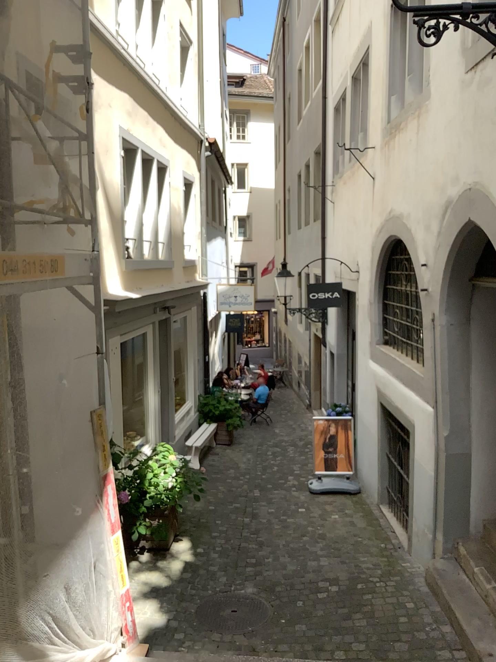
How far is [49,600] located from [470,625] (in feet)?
10.5

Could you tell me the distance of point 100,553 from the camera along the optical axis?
3.74 meters

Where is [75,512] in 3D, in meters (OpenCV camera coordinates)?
(-1.07, 1.13, 3.38)

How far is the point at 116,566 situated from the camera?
4141mm

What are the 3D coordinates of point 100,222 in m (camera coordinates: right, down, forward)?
(-1.05, -0.76, 3.89)

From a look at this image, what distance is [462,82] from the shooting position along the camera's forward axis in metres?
4.24

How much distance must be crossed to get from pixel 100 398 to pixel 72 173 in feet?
5.37

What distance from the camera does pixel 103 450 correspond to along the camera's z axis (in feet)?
13.3

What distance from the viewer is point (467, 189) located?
14.1ft

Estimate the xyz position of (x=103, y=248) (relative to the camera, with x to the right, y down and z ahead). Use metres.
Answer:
(-1.05, -0.58, 3.93)

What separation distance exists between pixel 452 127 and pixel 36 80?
3240mm

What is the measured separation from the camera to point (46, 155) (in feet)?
9.48

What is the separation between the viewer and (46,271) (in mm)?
2883

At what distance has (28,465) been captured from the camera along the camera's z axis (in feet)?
8.61

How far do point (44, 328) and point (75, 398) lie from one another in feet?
2.31

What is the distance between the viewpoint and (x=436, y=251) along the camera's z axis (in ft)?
15.6
